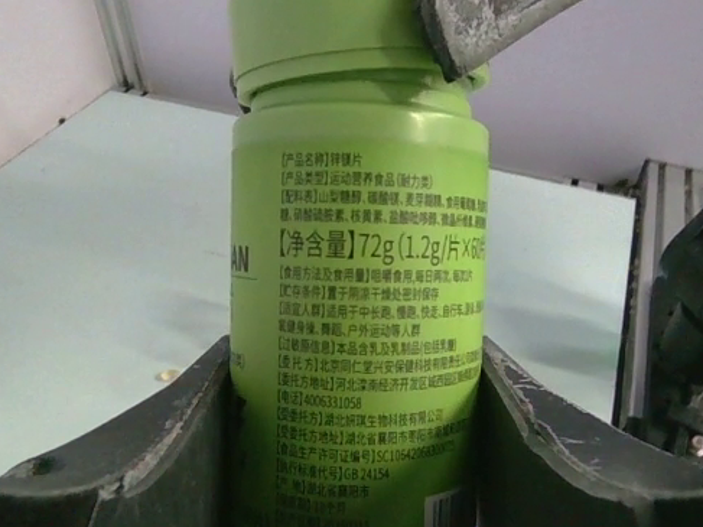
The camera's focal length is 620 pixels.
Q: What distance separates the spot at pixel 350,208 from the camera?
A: 99 millimetres
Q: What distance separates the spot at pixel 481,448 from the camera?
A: 118 millimetres
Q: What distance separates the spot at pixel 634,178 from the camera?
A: 757 millimetres
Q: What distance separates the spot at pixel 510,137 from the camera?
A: 786 millimetres
